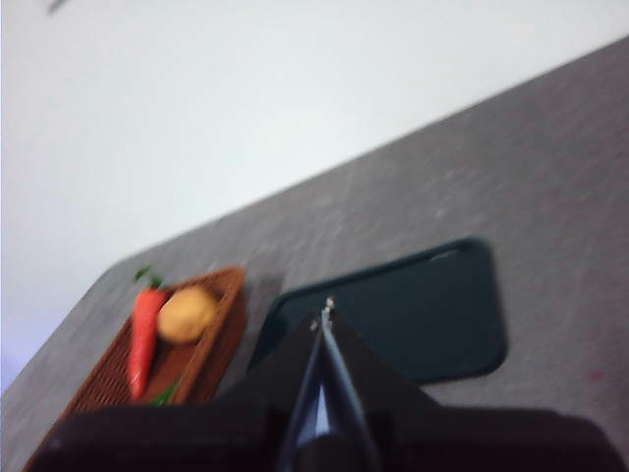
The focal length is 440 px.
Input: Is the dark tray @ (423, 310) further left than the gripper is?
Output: No
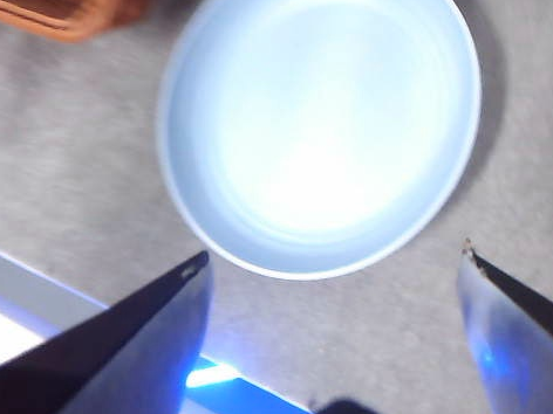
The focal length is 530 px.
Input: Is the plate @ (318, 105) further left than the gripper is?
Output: Yes
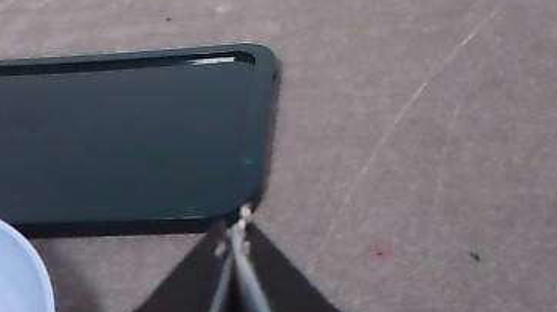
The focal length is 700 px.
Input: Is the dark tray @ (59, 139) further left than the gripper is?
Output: Yes
